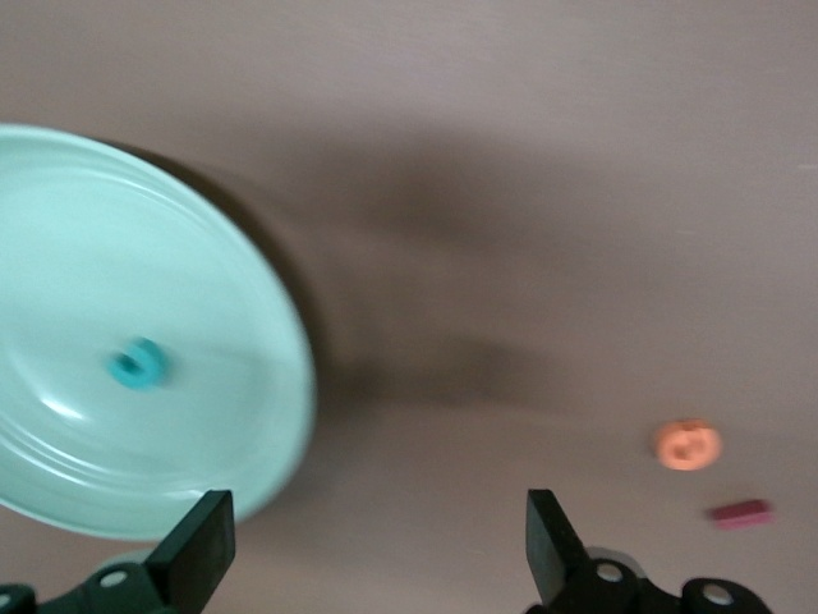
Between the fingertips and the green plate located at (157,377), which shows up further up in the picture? the green plate located at (157,377)
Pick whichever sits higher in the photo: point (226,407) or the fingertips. point (226,407)
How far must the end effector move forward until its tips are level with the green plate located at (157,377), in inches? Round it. 3 inches
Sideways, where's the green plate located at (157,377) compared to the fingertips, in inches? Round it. 4 inches to the left
